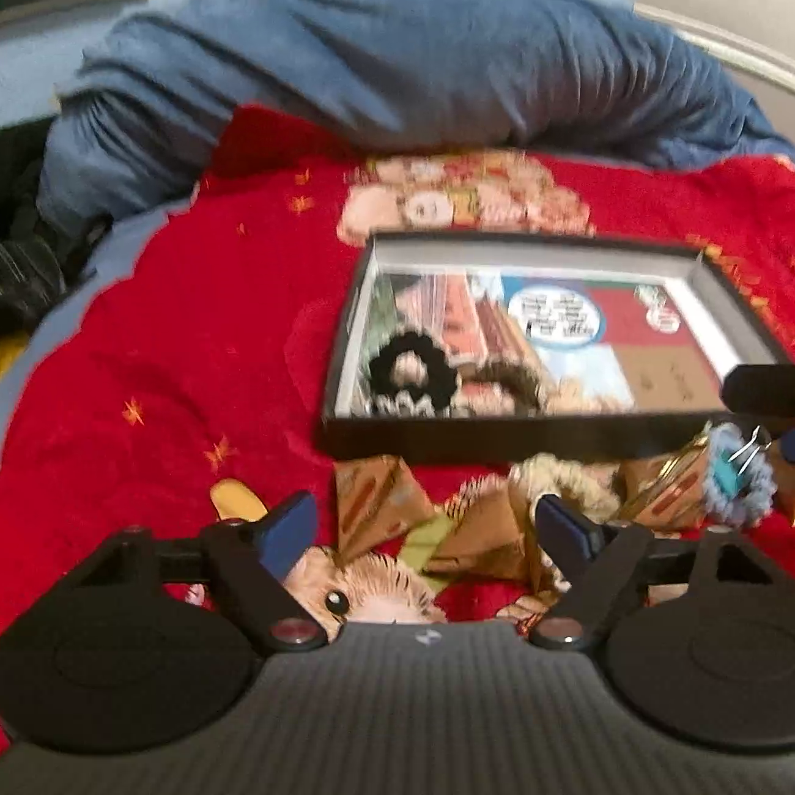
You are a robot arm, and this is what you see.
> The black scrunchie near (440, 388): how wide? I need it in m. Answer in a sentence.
The width across the black scrunchie near (440, 388) works out to 0.052 metres.
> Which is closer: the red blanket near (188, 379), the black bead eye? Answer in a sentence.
Of the red blanket and the black bead eye, the shallower in depth is the black bead eye.
